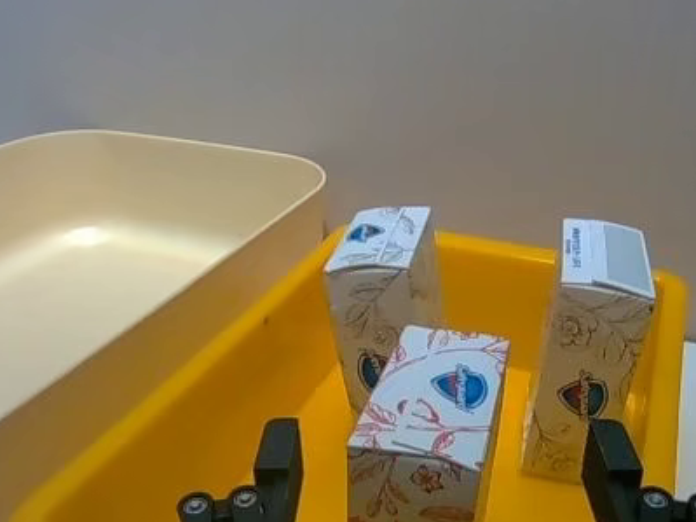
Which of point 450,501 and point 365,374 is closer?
point 450,501

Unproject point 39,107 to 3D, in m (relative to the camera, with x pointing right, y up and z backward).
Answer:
(-0.236, 0.117, -0.553)

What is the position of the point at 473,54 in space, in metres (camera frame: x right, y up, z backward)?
(0.070, 0.114, -0.385)

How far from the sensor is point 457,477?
16.7 cm

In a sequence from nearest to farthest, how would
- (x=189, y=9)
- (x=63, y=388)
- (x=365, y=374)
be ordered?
(x=63, y=388)
(x=365, y=374)
(x=189, y=9)

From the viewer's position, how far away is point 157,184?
51.5cm

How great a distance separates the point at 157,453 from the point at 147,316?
0.203ft

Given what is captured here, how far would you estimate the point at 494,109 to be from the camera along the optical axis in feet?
1.29

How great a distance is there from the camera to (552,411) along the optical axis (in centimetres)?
27.3

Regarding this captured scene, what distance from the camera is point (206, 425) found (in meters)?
0.27

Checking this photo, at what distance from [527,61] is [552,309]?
0.555 ft

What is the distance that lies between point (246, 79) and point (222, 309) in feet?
0.62

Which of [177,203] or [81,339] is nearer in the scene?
[81,339]

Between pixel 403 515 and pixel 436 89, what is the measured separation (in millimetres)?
282

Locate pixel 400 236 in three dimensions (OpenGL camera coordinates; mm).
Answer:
(22, 10, -280)

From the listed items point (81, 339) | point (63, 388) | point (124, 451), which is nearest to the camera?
point (124, 451)

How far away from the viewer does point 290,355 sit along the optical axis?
0.33 meters

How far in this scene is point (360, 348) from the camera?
277 mm

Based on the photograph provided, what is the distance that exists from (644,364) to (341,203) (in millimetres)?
239

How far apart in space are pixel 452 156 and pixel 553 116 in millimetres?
66

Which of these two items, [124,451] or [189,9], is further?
[189,9]

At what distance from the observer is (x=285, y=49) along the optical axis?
0.44m

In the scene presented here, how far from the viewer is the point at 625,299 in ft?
0.79
